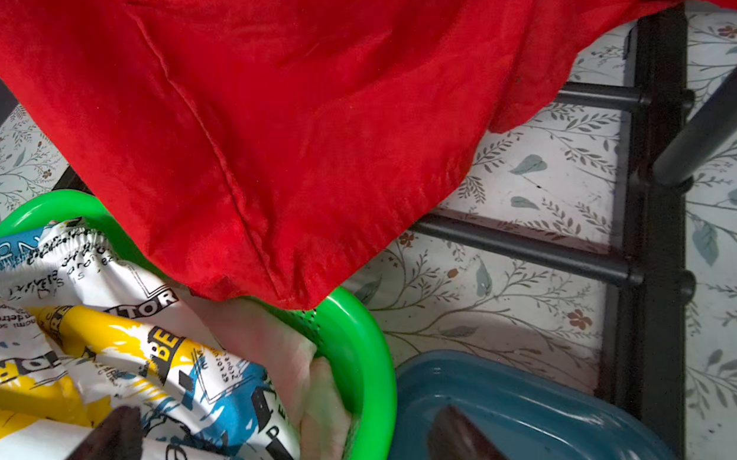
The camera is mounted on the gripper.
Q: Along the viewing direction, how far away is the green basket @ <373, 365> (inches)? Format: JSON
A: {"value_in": 9.5}
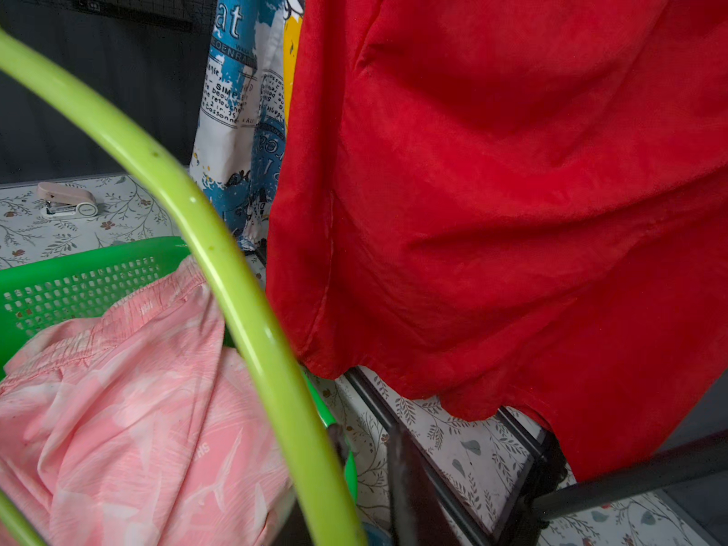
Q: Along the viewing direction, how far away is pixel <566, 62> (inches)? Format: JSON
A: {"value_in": 6.5}
